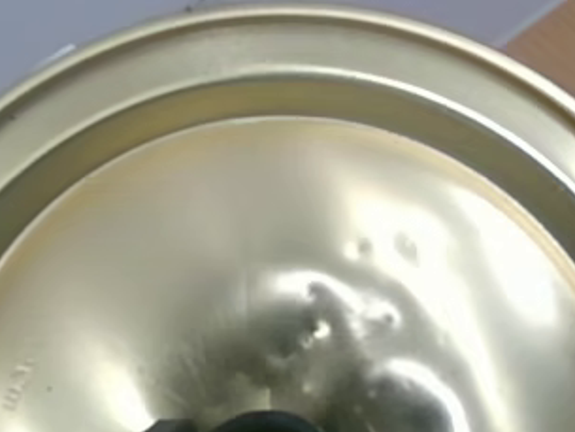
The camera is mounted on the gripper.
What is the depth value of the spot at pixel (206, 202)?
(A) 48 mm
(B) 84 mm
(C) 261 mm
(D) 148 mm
D

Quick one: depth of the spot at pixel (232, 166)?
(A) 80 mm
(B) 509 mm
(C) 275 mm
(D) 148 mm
D

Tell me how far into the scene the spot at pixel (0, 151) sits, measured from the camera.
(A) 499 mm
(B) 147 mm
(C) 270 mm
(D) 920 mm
B

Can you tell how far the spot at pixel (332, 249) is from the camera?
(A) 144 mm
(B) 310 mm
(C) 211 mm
A

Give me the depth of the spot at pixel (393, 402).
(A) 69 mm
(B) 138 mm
B

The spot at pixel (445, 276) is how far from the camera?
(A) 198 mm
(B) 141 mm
B

